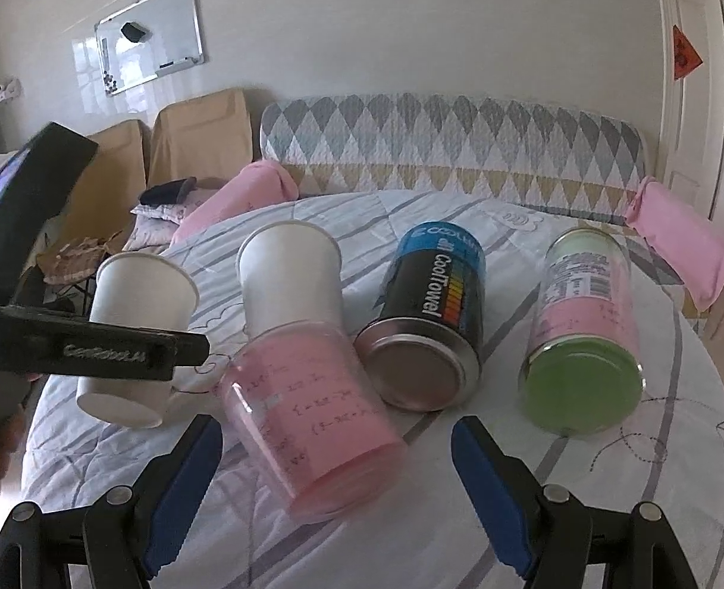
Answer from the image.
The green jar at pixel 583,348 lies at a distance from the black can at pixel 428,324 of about 7 centimetres.
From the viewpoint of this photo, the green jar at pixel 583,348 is 14 centimetres away.
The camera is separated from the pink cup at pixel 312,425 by 12 centimetres.
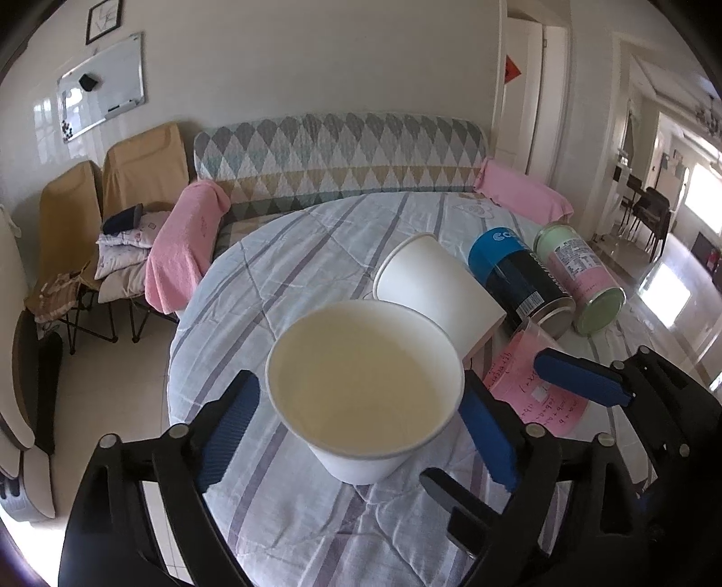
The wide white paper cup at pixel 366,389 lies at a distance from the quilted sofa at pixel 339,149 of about 127 centimetres.
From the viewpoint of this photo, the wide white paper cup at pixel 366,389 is 13 centimetres away.
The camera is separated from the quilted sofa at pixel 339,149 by 116 centimetres.
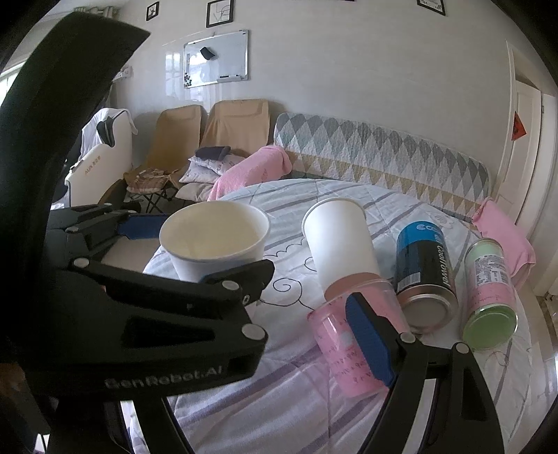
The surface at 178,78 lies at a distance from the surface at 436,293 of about 207 centimetres.
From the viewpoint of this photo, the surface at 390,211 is 33 centimetres away.
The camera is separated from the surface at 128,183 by 137 centimetres.
